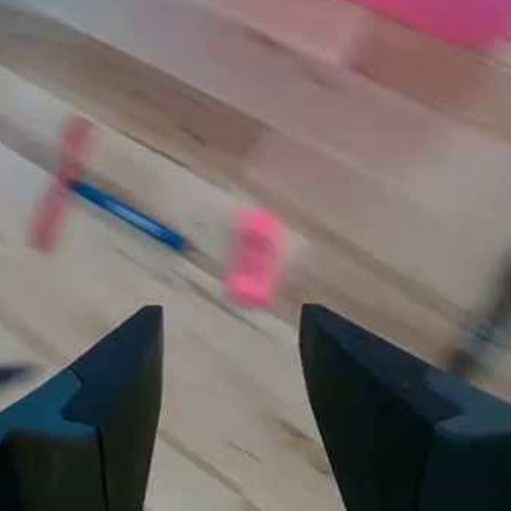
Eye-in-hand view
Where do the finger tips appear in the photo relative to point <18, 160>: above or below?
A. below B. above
A. below
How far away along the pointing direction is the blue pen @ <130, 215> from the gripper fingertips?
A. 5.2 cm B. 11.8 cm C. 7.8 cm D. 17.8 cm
D. 17.8 cm
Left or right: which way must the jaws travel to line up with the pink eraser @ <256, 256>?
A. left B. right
B. right
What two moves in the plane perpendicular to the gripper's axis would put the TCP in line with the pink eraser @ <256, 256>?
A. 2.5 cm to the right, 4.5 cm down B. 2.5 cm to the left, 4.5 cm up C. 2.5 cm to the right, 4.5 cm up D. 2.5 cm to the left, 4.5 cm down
A. 2.5 cm to the right, 4.5 cm down
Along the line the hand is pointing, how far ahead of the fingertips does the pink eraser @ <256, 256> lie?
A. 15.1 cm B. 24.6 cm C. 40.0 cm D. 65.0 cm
A. 15.1 cm
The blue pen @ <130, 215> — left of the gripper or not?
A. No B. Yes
B. Yes
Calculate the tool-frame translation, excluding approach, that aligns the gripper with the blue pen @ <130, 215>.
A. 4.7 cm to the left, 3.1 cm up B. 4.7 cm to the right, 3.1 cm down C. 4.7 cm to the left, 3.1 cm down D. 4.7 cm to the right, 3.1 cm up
C. 4.7 cm to the left, 3.1 cm down
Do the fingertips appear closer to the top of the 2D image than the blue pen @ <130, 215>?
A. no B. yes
A. no
